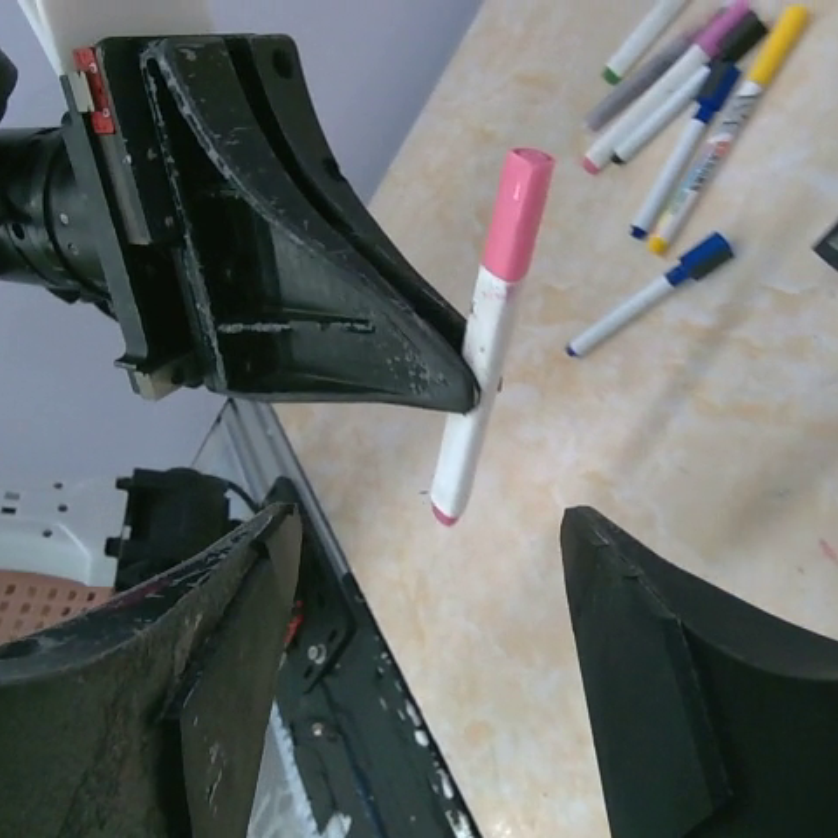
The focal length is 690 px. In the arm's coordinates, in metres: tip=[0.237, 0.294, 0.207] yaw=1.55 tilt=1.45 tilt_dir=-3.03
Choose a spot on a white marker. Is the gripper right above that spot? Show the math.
White marker: pixel (526, 175)
Where the gripper would land: (799, 649)
Gap right in the image ≈ 0.038 m (measured in the arm's xy plane; from this camera angle, the point appears left of the landing spot)
Gap up in the image ≈ 0.072 m
Image right, in the arm's axes = (cos(yaw), sin(yaw)) = (cos(1.55), sin(1.55)) = (0.021, 1.000)
Image up, in the arm's axes = (-sin(yaw), cos(yaw)) = (-1.000, 0.021)
Move = gap right × image right + gap up × image up = 0.038 × (0.021, 1.000) + 0.072 × (-1.000, 0.021) = (-0.071, 0.040) m
Target = tip + move = (0.237, 0.294) + (-0.071, 0.040) = (0.166, 0.334) m
Length of the move = √((-0.071)² + 0.040²) = 0.081 m
Lined up (within 0.02 m)? 0.081 ≥ 0.02, so no
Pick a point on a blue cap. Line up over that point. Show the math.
Blue cap: pixel (713, 252)
Where the gripper would land: (799, 649)
Gap right in the image ≈ 0.012 m (measured in the arm's xy plane; from this camera angle, the point appears left of the landing spot)
Gap up in the image ≈ 0.189 m
Image right, in the arm's axes = (cos(yaw), sin(yaw)) = (cos(1.55), sin(1.55)) = (0.021, 1.000)
Image up, in the arm's axes = (-sin(yaw), cos(yaw)) = (-1.000, 0.021)
Move = gap right × image right + gap up × image up = 0.012 × (0.021, 1.000) + 0.189 × (-1.000, 0.021) = (-0.189, 0.016) m
Target = tip + move = (0.237, 0.294) + (-0.189, 0.016) = (0.048, 0.310) m
Length of the move = √((-0.189)² + 0.016²) = 0.190 m
Lined up to begin with (within 0.02 m)? 0.190 ≥ 0.02, so no
